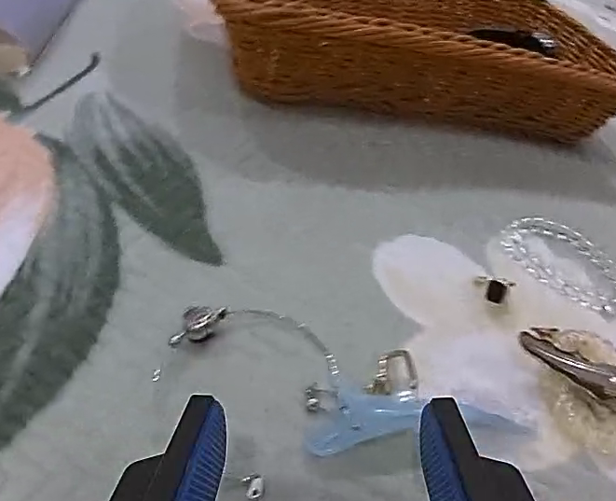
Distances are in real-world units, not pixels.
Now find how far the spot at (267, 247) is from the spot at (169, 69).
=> Close to 16.5cm.
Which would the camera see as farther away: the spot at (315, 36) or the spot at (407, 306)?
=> The spot at (315, 36) lies farther out.
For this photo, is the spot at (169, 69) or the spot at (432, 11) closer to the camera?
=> It's the spot at (169, 69).
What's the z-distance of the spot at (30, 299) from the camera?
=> It's about 17.7cm away.
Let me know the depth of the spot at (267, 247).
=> I'd estimate 22.1cm.
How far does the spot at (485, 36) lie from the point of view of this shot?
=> I'd estimate 36.0cm.
